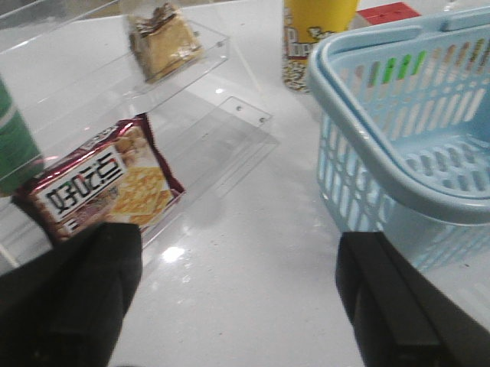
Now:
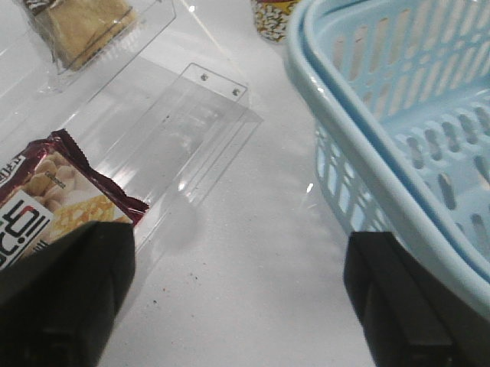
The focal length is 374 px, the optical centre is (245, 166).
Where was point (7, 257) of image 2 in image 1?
[91, 191]
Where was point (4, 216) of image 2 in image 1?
[97, 160]
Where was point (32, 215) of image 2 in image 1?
[114, 165]
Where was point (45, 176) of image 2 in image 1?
[128, 140]
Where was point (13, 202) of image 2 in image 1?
[105, 152]
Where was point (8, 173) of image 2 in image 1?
[104, 135]
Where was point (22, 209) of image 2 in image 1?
[109, 159]
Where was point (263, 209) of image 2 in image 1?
[273, 203]
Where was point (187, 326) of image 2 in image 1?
[205, 277]
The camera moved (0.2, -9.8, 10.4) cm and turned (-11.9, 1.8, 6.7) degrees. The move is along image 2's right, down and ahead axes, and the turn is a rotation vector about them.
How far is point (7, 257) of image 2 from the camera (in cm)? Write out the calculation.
Same point in image 1: (91, 191)
Lens distortion: small
Without the rotation = (91, 191) rotated by (11.9, -1.8, -6.7) degrees = (76, 132)
Shift in y = 132 - 257 = -125 px
Pixels from centre = 132 - 166 = -34 px
Depth = (focal length · move down - pixels from centre · move ahead) / shift = (374 · (-9.8) - (-34) · 10.4) / (-125) = (-3665.2 - (-353.6)) / (-125) = -3311.6 / (-125) = 26.5 cm
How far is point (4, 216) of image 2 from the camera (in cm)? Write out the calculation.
Same point in image 1: (97, 160)
Lens distortion: small
Without the rotation = (97, 160) rotated by (11.9, -1.8, -6.7) degrees = (76, 99)
Shift in y = 99 - 216 = -117 px
Pixels from centre = 99 - 166 = -67 px
Depth = (focal length · move down - pixels from centre · move ahead) / shift = (374 · (-9.8) - (-67) · 10.4) / (-117) = (-3665.2 - (-696.8)) / (-117) = -2968.4 / (-117) = 25.4 cm
